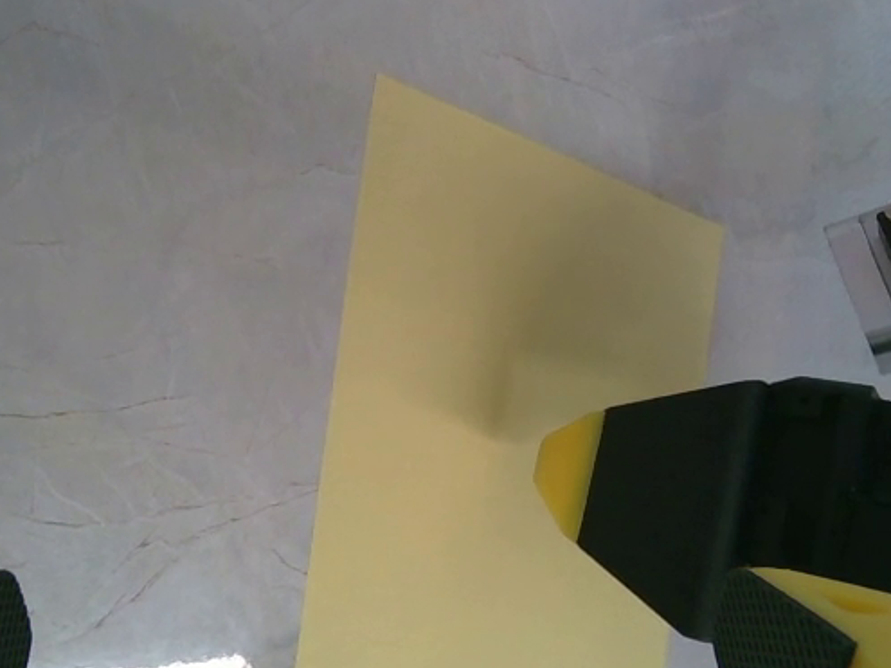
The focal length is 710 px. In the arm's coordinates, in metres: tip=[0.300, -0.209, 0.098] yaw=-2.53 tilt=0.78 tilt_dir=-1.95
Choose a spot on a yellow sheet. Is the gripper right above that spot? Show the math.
Yellow sheet: pixel (530, 292)
Going straight down, the gripper lands at: (131, 486)
Gap right in the picture ~ 0.133 m
Gap up in the picture ~ 0.043 m
Picture right, in the arm's axes = (cos(yaw), sin(yaw)) = (cos(-2.53), sin(-2.53)) = (-0.819, -0.574)
Picture up, in the arm's axes = (-sin(yaw), cos(yaw)) = (0.574, -0.819)
Move = gap right * picture right + gap up * picture up = 0.133 * (-0.819, -0.574) + 0.043 * (0.574, -0.819) = (-0.084, -0.112) m
New position = tip + move = (0.300, -0.209) + (-0.084, -0.112) = (0.216, -0.321) m
Distance to move = sqrt((-0.084)**2 + (-0.112)**2) = 0.140 m
Lined up (within 0.02 m)? 0.140 >= 0.02, so no
